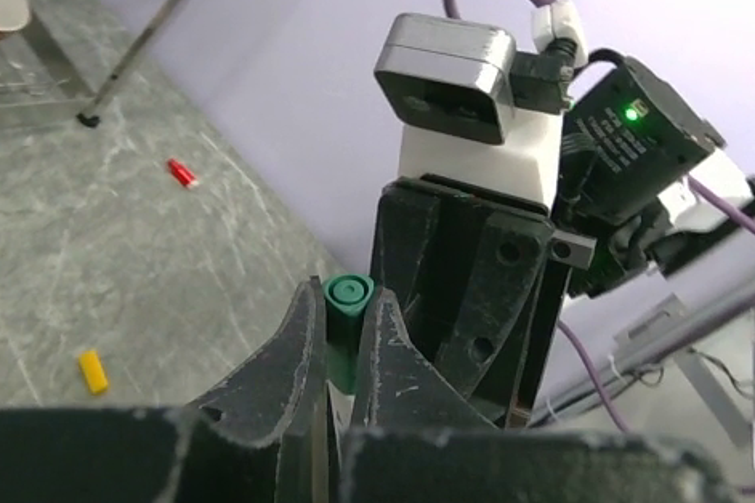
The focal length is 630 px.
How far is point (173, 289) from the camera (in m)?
0.577
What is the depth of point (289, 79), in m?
0.851
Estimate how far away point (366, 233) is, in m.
0.898
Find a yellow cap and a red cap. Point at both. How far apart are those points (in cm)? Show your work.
Yellow cap: pixel (93, 370), depth: about 44.7 cm
Red cap: pixel (181, 172), depth: about 69.3 cm
Difference across the image: about 16.4 cm
Depth difference = 69.3 - 44.7 = 24.6 cm
Straight-line distance = sqrt(difference across the image^2 + depth difference^2) = sqrt(16.4^2 + 24.6^2) = 29.6 cm
